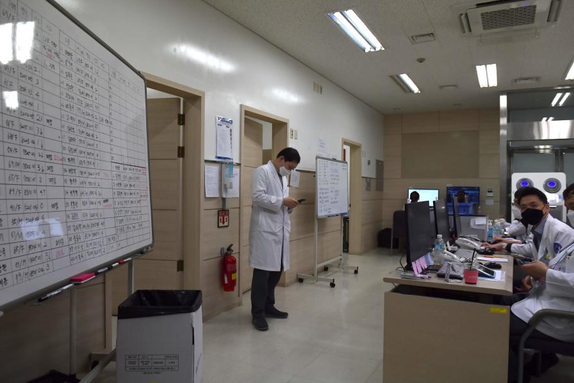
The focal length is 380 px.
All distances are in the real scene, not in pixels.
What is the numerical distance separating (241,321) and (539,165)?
626 centimetres

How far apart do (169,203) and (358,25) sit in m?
2.68

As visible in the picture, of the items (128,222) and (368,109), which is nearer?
(128,222)

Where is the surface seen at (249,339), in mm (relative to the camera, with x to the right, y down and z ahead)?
(-299, 1192, 3078)

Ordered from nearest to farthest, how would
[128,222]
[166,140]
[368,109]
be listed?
[128,222] < [166,140] < [368,109]

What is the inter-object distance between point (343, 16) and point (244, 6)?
3.27ft

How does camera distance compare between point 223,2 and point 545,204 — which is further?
point 223,2

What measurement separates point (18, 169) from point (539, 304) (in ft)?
7.91

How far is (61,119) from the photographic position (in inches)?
54.4

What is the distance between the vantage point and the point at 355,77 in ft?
19.1

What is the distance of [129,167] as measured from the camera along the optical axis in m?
1.95

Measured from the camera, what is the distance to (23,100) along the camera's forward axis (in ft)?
3.93

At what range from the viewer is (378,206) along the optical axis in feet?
27.0

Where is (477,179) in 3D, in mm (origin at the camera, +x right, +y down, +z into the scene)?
(3914, -249, 7839)

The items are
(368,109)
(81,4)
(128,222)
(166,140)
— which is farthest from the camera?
(368,109)

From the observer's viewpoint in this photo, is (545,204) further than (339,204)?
No

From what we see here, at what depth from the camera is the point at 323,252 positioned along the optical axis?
5669 millimetres

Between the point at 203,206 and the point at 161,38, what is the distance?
1.43m

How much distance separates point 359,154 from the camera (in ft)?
23.3

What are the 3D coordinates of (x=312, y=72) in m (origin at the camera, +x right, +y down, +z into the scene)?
(0.37, -1.70, 5.47)

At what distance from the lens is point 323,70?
18.2 feet

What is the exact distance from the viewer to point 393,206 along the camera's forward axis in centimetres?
846

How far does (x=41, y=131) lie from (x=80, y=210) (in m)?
0.34
